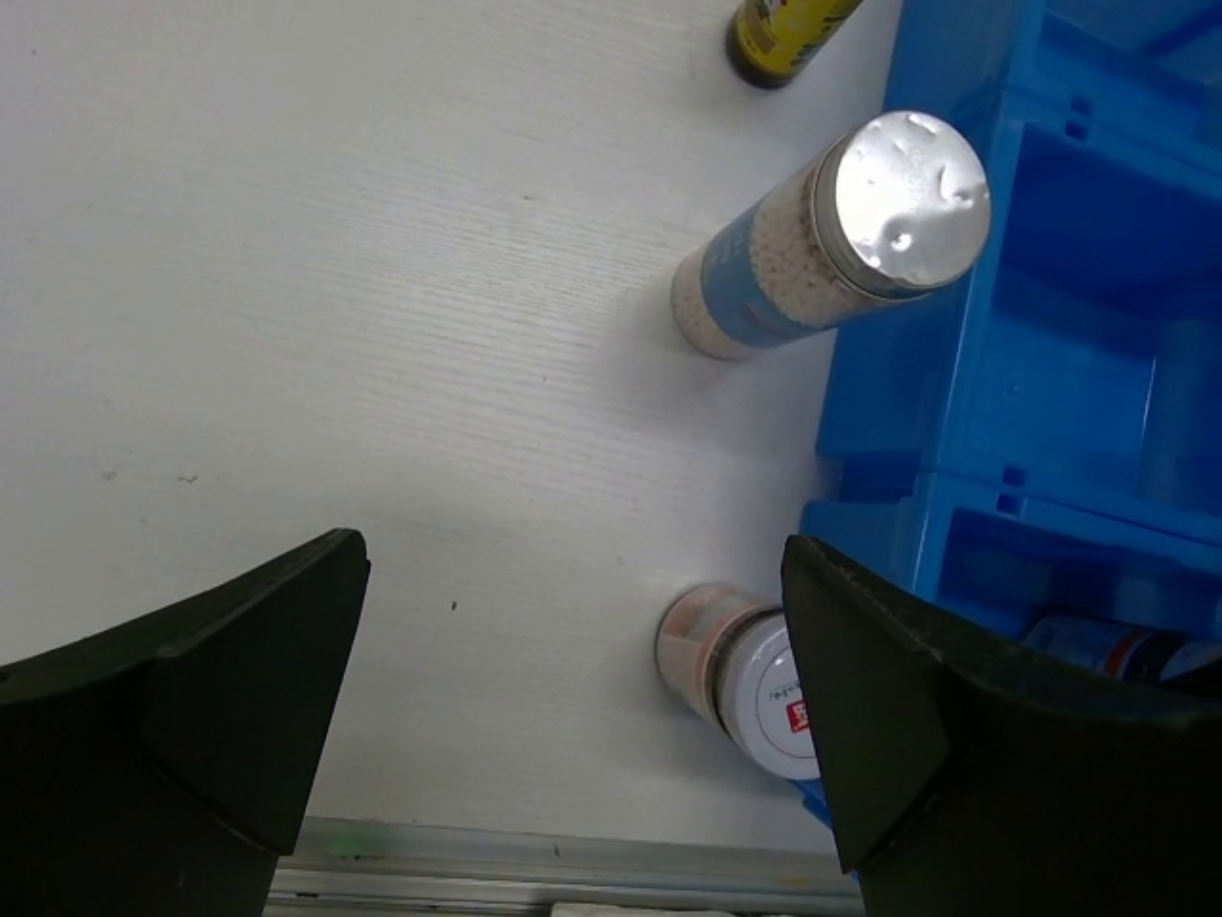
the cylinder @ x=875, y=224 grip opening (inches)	2.0
